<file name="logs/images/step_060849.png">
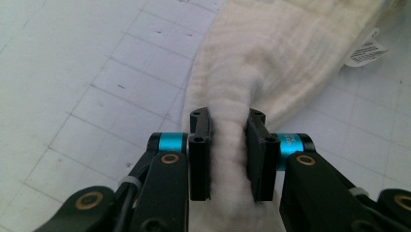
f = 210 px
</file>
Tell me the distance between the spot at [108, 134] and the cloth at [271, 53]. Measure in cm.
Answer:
~9.1 centimetres
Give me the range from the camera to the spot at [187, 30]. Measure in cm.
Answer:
~13.4 centimetres
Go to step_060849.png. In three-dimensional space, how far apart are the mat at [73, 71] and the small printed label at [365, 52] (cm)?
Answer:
~16.6 centimetres
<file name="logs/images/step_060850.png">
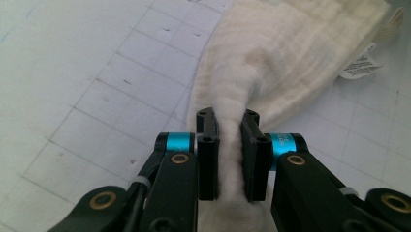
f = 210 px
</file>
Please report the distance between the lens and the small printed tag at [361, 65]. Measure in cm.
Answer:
~12.3 centimetres
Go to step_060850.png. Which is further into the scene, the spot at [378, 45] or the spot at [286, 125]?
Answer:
The spot at [378, 45]
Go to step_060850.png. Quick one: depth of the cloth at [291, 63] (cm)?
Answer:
~8.9 centimetres
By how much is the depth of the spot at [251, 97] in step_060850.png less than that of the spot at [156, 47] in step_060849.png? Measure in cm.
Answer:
4.3 centimetres
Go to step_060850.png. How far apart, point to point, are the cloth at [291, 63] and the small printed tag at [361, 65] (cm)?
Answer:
~6.5 centimetres
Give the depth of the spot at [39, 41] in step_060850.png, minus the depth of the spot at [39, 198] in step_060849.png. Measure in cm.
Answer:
2.0 centimetres
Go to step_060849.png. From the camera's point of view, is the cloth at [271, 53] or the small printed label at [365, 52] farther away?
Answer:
The small printed label
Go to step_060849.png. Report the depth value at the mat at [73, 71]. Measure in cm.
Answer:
~12.2 centimetres
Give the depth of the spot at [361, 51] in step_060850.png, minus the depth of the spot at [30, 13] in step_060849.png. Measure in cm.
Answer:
-2.9 centimetres
